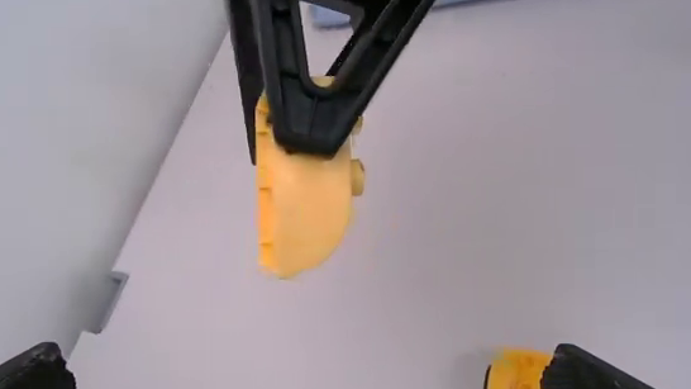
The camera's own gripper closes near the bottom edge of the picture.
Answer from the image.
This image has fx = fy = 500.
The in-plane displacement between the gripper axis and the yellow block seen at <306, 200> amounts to 0.00 m to the right and 0.02 m up.
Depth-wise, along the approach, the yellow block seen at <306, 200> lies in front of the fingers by 0.03 m.
